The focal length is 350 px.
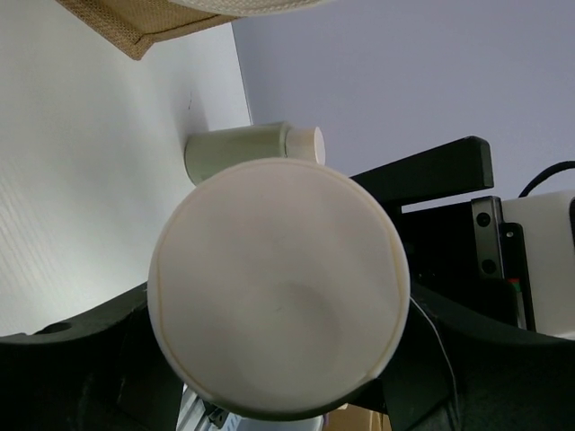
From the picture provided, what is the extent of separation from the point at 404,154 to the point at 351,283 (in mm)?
606

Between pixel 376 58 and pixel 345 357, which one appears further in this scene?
pixel 376 58

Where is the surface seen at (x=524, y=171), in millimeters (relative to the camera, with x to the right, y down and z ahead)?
(394, -80, 580)

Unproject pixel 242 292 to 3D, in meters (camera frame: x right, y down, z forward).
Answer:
(-0.010, 0.016, 0.074)

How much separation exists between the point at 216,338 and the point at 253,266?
0.017 meters

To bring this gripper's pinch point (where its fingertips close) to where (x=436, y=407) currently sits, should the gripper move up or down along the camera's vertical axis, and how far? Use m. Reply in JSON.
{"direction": "down", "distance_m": 0.023}

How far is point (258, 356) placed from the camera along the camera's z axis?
7.3 cm

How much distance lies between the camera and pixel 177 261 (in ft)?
0.249

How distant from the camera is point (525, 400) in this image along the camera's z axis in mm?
54

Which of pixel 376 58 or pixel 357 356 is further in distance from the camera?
pixel 376 58

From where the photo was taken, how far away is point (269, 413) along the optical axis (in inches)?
2.85

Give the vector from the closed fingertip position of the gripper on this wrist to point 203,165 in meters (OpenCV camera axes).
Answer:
(-0.097, -0.081, 0.257)

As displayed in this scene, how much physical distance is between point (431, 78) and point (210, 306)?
616 millimetres

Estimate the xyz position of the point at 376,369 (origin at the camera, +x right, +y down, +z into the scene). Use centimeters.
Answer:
(1.9, 3.2, 7.4)

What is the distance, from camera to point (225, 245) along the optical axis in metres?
0.076

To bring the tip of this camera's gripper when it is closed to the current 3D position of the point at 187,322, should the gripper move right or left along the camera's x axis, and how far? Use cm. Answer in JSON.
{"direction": "left", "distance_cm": 1.9}

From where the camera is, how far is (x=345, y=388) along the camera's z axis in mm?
73

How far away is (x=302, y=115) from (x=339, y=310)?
621mm

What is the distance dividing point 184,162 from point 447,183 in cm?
32.8

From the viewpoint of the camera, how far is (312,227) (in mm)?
77

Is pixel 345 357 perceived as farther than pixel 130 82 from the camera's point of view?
No

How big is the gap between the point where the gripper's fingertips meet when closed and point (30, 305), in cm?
19.6

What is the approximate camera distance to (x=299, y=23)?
597mm

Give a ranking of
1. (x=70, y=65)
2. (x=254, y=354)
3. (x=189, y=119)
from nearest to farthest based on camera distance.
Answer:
(x=254, y=354) < (x=70, y=65) < (x=189, y=119)

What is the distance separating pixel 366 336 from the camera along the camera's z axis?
7.4cm

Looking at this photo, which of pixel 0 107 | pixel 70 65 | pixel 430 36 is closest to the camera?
pixel 0 107

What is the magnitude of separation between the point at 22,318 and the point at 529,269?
291 mm
